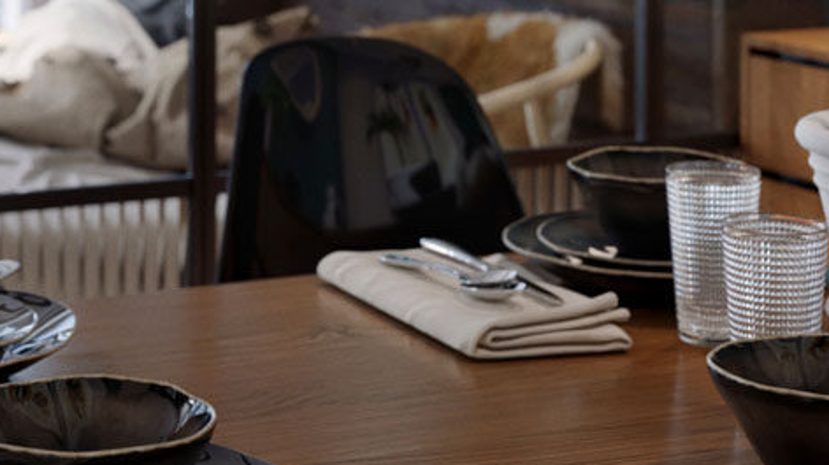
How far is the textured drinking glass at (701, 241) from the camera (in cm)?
195.1
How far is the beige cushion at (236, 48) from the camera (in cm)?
337.1
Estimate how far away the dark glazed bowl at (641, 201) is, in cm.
215.6
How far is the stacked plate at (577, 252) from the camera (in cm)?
215.7
